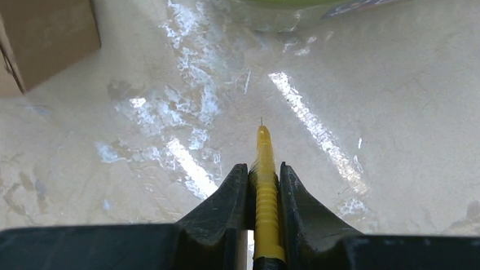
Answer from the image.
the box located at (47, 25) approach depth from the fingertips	10.6 cm
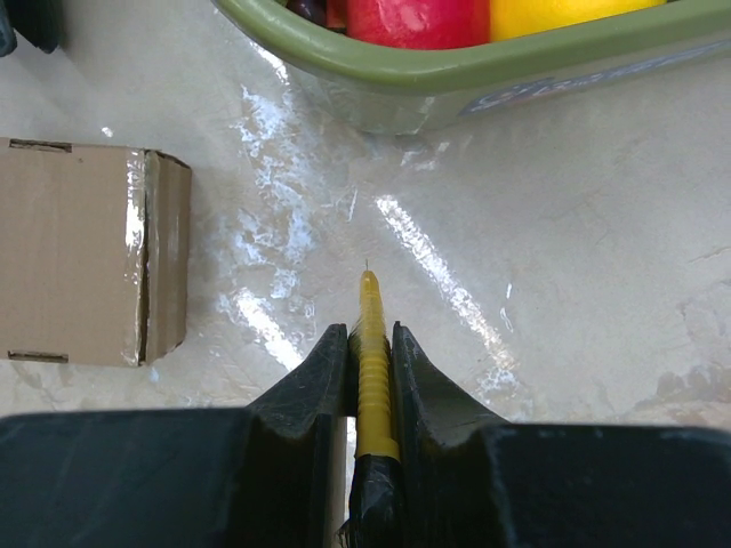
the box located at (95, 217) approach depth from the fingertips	8.3 cm
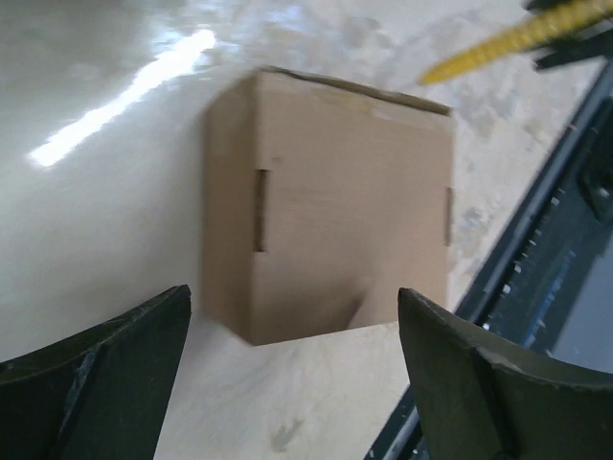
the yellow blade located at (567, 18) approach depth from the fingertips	5.4 cm
